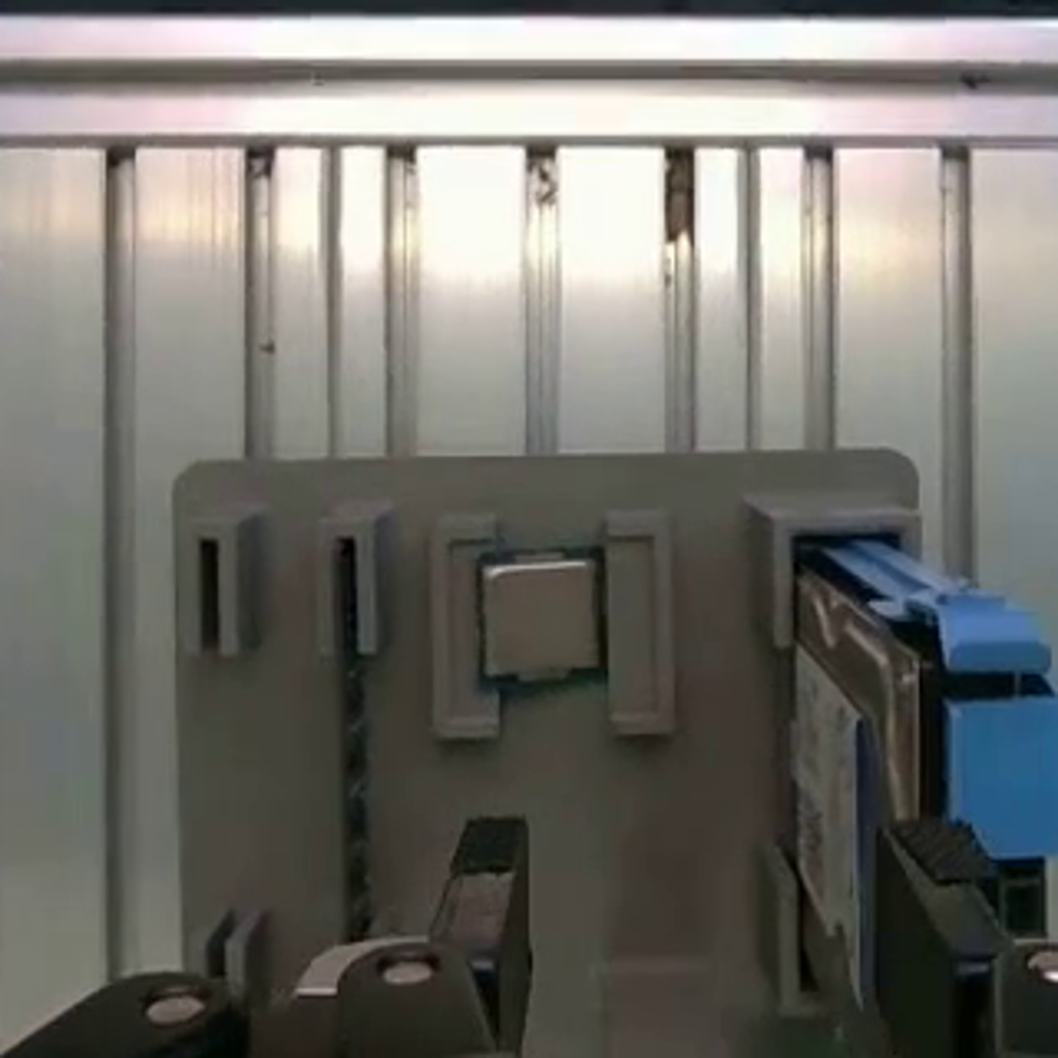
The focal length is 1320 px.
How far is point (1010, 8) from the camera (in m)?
1.227
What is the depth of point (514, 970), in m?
0.122
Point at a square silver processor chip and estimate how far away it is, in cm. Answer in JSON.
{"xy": [537, 596], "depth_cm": 35.6}
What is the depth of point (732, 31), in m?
0.377
